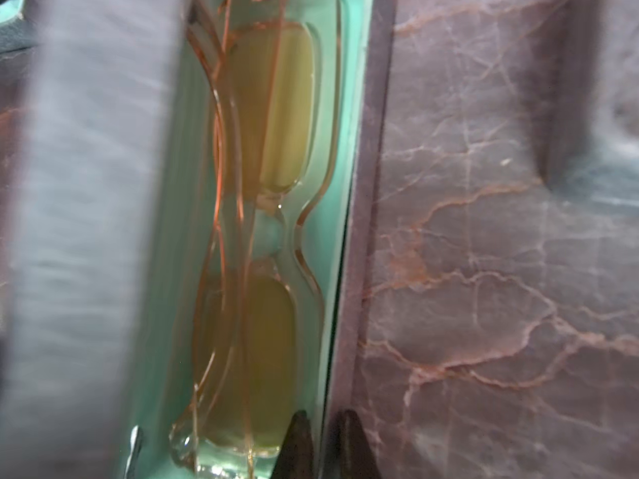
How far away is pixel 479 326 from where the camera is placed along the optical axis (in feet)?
0.301

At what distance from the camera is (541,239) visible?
0.088 m

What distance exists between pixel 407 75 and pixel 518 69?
0.099 ft

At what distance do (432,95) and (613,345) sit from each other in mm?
77

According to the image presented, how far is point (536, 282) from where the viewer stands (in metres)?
0.088

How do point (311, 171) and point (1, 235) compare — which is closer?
point (311, 171)

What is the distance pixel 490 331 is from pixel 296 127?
0.264ft

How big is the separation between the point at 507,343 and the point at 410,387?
0.028m

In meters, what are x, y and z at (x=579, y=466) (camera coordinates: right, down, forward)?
(0.063, 0.051, 0.081)

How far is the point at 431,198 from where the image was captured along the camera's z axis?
0.326 ft

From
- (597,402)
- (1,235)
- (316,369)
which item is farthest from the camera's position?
(1,235)

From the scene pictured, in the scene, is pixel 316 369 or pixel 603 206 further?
pixel 316 369

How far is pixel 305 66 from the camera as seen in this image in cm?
11.1

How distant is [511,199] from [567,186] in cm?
1.3

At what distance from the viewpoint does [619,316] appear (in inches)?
3.18

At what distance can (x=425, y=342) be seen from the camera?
0.316 ft

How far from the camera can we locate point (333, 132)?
0.354 ft

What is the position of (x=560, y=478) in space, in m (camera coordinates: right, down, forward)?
(0.059, 0.054, 0.082)

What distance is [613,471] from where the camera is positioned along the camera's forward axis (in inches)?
3.09

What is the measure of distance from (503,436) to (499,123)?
3.06 inches

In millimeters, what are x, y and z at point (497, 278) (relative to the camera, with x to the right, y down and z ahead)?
(48, 10, 91)

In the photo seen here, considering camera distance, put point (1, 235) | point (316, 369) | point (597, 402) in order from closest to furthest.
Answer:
point (597, 402) < point (316, 369) < point (1, 235)

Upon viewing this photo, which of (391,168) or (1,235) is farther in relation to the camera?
(1,235)
